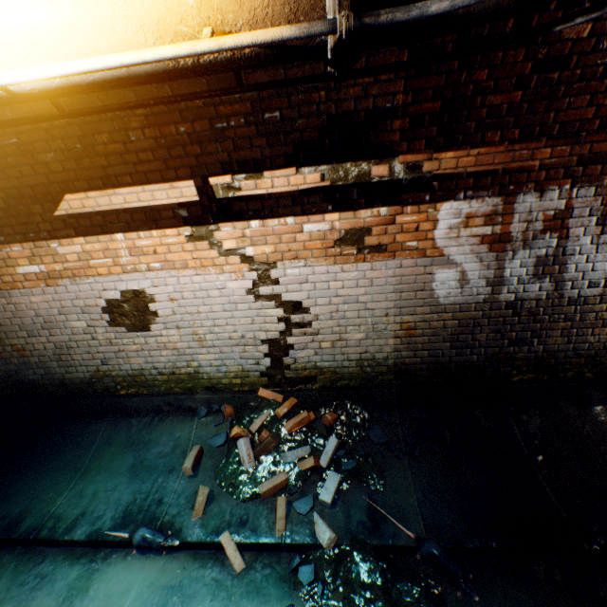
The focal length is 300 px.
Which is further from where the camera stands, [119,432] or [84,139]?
[119,432]

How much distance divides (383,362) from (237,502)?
2.18m

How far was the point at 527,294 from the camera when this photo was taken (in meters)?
3.24

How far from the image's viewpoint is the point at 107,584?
2645mm

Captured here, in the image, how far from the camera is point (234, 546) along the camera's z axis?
2.71m

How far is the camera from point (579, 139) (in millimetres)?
2631

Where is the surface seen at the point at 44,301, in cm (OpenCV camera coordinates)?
(-318, -3, 372)

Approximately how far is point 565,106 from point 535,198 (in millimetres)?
734

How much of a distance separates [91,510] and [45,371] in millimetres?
2009

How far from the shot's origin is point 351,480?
10.3ft

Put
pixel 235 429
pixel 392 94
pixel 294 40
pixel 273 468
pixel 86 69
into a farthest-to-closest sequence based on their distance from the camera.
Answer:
pixel 235 429 > pixel 273 468 > pixel 392 94 > pixel 86 69 > pixel 294 40

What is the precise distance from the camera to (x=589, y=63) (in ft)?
7.51

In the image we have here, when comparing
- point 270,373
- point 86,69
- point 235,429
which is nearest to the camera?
point 86,69

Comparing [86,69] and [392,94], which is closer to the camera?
[86,69]

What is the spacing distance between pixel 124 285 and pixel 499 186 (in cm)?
408

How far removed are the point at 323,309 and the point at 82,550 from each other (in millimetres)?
3362

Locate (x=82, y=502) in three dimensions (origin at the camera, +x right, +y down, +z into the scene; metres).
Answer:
(-2.38, 2.14, 3.27)

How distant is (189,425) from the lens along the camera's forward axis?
385 cm

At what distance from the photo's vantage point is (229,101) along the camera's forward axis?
2523 millimetres

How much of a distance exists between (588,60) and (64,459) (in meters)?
6.49

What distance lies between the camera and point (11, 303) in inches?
148

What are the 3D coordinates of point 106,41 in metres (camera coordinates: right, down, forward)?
(-0.76, -1.02, 1.18)

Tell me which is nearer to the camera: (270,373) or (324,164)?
(324,164)
